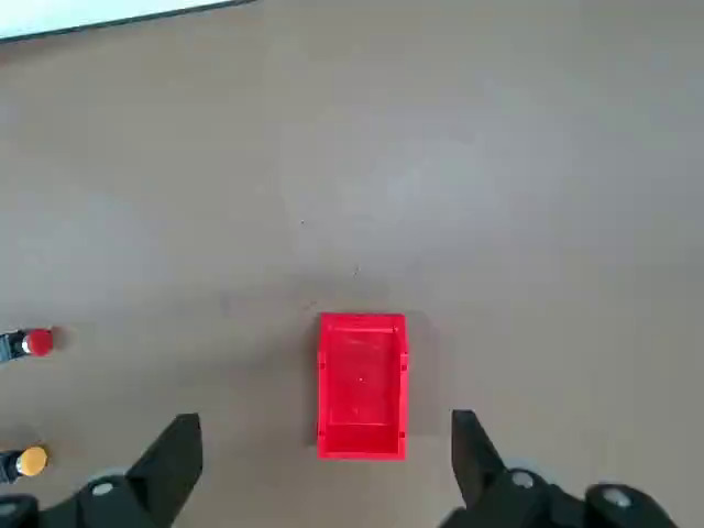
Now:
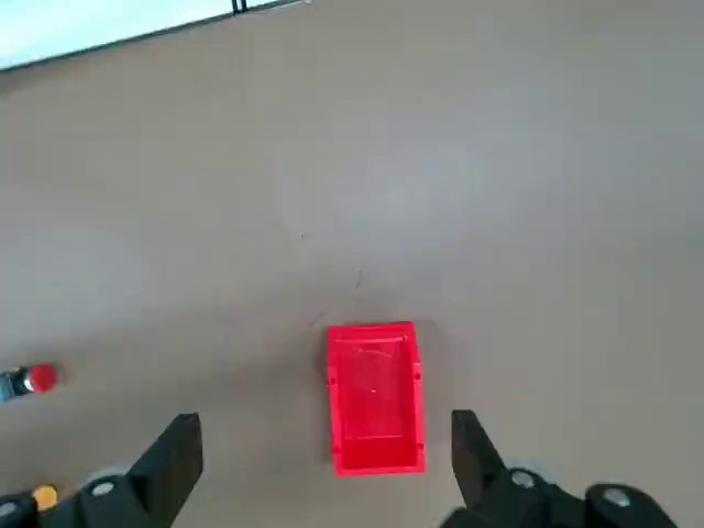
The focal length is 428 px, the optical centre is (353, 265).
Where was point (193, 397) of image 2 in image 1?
[185, 372]
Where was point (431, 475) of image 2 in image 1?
[410, 463]
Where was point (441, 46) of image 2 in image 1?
[452, 47]
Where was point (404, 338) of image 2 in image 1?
[394, 329]
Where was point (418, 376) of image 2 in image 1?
[405, 367]
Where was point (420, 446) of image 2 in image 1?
[402, 434]
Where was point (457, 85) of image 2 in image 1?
[464, 86]
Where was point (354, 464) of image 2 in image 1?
[337, 448]
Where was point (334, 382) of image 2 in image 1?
[324, 367]
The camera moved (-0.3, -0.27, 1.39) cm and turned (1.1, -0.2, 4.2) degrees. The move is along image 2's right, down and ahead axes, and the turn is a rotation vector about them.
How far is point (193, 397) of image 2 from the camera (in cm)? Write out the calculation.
Same point in image 1: (185, 372)
Lens distortion: small
Without the rotation = (185, 372) rotated by (-1.1, 0.2, -4.2) degrees = (194, 393)
Shift in y = 393 − 397 = -4 px, too small to triangulate
Depth by eye ≈ 59.3 cm
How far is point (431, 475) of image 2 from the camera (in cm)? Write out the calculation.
Same point in image 1: (410, 463)
Lens distortion: small
Without the rotation = (410, 463) rotated by (-1.1, 0.2, -4.2) degrees = (427, 468)
Shift in y = 468 − 475 = -7 px, too small to triangulate
Depth by eye ≈ 58.9 cm
